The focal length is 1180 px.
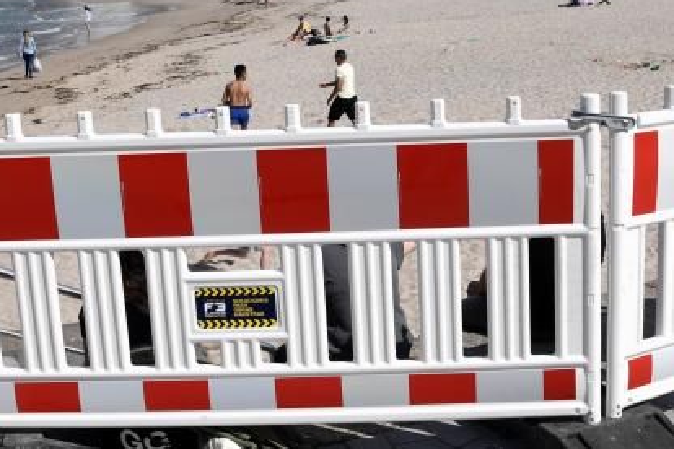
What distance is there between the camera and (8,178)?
164 inches

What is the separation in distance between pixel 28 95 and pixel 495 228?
27.2m

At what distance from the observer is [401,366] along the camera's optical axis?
13.7ft

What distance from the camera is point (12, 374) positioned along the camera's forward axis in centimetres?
437

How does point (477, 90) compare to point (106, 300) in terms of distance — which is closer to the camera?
point (106, 300)

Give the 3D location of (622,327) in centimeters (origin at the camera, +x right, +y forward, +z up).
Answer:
(101, 411, -37)

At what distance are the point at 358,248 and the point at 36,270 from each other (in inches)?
44.4

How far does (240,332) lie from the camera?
421 cm

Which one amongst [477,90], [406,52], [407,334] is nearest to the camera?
[407,334]

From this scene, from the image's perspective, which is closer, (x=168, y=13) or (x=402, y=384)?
(x=402, y=384)

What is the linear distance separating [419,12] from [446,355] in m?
44.3

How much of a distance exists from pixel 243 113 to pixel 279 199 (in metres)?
12.2

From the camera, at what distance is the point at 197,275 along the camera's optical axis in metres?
4.19

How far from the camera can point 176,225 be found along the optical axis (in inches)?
163

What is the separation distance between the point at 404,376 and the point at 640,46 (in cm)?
2528

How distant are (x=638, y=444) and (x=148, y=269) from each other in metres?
1.82

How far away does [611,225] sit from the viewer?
4.00 meters

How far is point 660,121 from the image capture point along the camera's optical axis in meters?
3.99

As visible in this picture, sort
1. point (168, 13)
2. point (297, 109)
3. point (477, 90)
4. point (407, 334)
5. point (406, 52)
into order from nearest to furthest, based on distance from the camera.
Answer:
point (297, 109)
point (407, 334)
point (477, 90)
point (406, 52)
point (168, 13)

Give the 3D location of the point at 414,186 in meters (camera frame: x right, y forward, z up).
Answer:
(0.27, 4.03, 0.13)

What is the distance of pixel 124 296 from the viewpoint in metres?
4.39

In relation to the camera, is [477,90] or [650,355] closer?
[650,355]

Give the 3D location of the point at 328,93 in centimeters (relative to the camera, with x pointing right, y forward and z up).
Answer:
(-15, 2313, 256)
